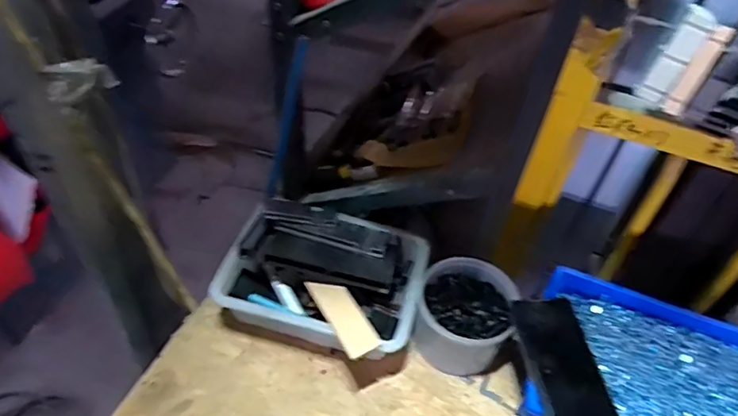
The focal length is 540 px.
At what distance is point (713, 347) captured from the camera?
24.88 inches

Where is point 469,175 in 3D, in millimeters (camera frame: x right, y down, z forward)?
(113, -36, 603)

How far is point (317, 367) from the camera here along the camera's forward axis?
0.64 meters

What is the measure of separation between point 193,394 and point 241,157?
1.57 m

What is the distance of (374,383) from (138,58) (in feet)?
2.91

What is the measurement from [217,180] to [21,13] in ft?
5.44

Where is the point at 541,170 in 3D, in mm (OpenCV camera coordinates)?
(236, -52, 733)

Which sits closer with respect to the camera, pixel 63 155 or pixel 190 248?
pixel 63 155

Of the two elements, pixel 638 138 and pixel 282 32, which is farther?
pixel 638 138

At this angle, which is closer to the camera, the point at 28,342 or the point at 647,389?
the point at 647,389

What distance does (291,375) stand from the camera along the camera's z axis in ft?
2.07

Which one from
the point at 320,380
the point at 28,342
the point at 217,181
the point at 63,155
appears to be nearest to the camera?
the point at 63,155

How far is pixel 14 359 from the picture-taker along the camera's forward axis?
4.980 feet

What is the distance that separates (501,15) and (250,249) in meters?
0.66

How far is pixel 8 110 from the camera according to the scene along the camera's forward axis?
51.0 cm

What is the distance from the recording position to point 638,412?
0.57m

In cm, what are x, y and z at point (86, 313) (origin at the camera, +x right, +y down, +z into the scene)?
(-78.3, 29.2, 148.8)

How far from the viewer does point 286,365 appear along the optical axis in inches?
25.16

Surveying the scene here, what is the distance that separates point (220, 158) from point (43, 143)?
152.4 cm

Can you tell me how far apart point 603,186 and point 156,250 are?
2.060ft

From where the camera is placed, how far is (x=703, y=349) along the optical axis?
62.8cm

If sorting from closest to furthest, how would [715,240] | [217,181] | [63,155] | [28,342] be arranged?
[63,155] < [715,240] < [28,342] < [217,181]

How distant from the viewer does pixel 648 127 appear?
0.64 metres
